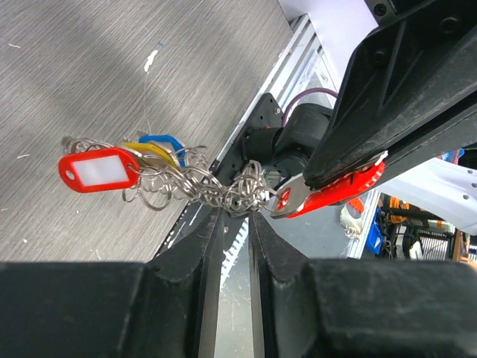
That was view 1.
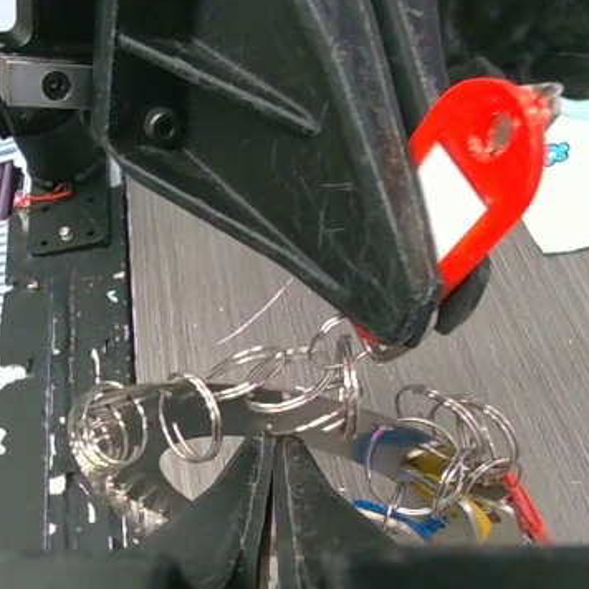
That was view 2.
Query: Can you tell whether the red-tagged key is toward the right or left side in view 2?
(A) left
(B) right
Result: B
